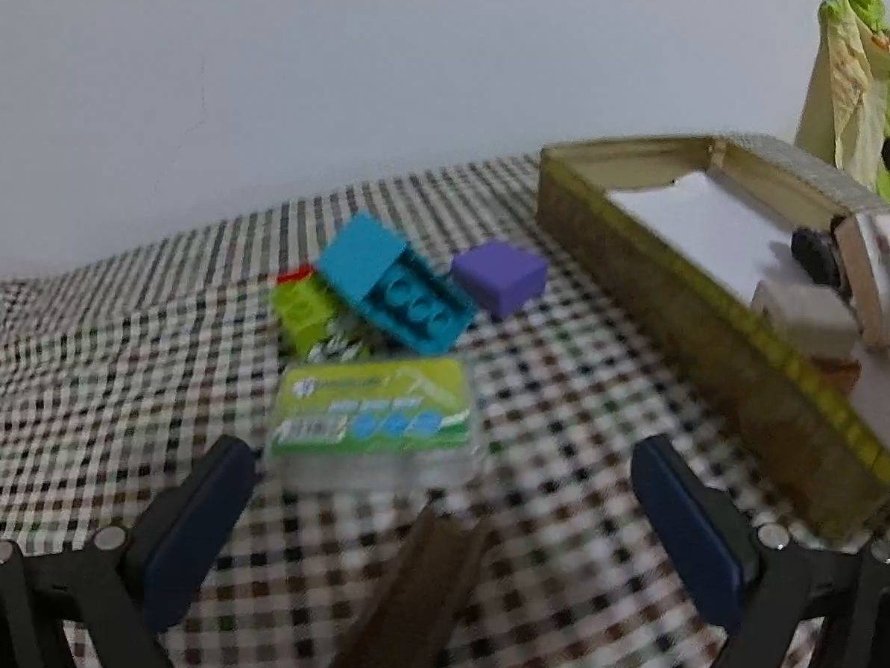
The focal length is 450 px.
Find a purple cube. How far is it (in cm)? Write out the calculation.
Pixel: (501, 276)
Edge pixels: (476, 246), (529, 298)
Size in pixels = sqrt((529 - 476)^2 + (298 - 246)^2) = 74 px
Real size: about 4.1 cm
Depth = focal length * real size / size in pixels = 450 * 4.1 / 74 = 24.9 cm
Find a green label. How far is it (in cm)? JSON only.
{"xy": [398, 404], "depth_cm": 15.7}
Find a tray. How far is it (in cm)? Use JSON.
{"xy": [816, 444], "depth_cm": 12.0}
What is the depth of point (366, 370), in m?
0.168
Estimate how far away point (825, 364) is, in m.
0.153
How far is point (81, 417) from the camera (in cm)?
18.3
